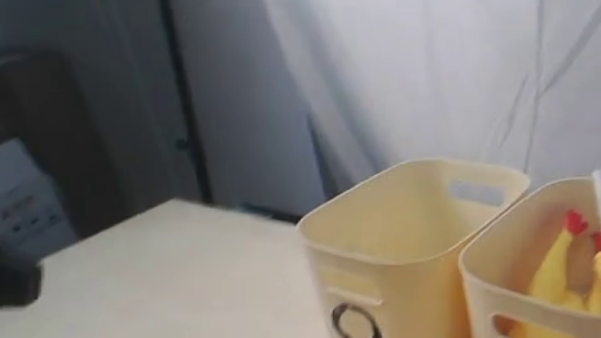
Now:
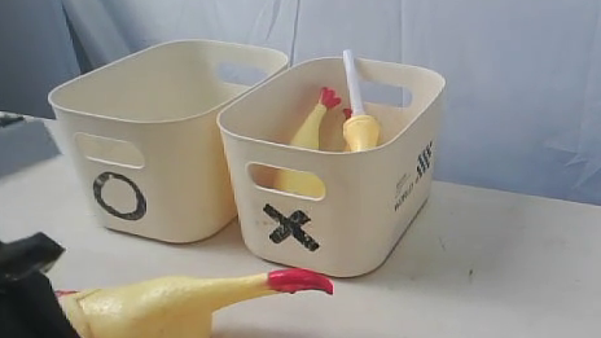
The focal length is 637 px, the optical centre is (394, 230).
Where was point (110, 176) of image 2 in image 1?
[349, 308]
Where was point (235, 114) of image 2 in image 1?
[476, 252]
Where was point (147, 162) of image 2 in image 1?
[385, 298]
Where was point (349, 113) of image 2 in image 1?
[599, 241]
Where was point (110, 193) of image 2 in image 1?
[348, 323]
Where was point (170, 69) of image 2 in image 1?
[406, 189]
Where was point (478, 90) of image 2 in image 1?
out of view
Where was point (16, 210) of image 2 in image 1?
[259, 329]
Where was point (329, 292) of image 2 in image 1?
out of view
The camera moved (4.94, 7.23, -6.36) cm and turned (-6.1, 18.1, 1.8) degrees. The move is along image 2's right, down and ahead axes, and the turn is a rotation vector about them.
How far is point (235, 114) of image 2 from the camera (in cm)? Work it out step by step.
Same point in image 1: (476, 252)
Lens distortion: small
Corrected for the turn = (476, 252) rotated by (6.1, -18.1, -1.8) degrees = (272, 184)
Parallax in y = 184 - 114 = 70 px
Pixels from centre = 184 - 230 = -46 px
Depth = (focal length * move down - pixels from centre * move ahead) / parallax = (637 * 7.23 - (-46) * (-6.36)) / 70 = (4605.51 - 292.56) / 70 = 4312.95 / 70 = 61.6 cm
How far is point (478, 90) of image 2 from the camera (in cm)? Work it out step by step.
Same point in image 1: out of view, so can't triangulate
Depth ≈ 86.6 cm
